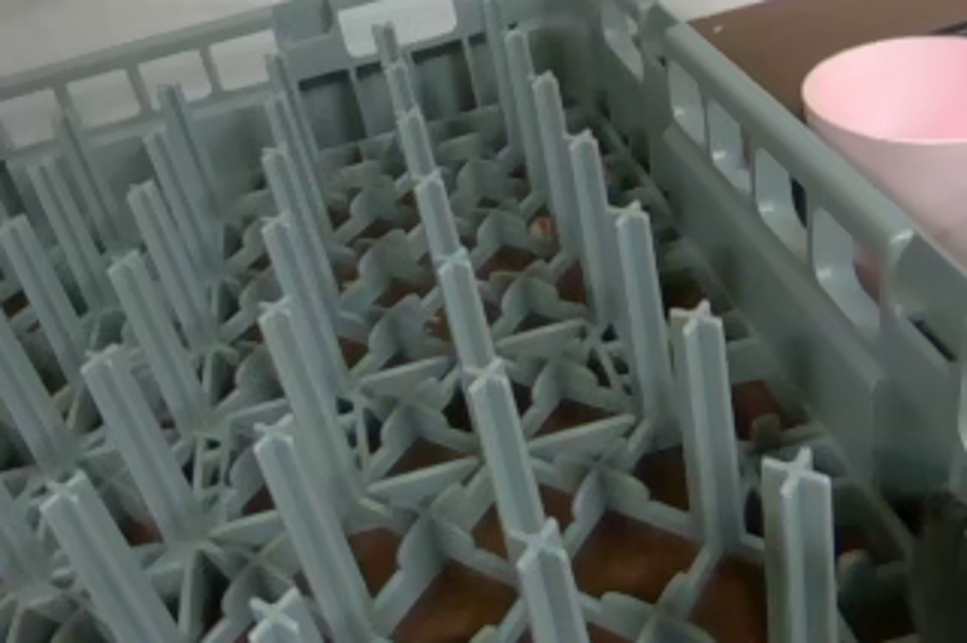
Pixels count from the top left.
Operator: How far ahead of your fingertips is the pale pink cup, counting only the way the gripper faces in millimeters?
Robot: 254 mm
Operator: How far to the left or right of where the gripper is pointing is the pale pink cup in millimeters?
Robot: right: 174 mm
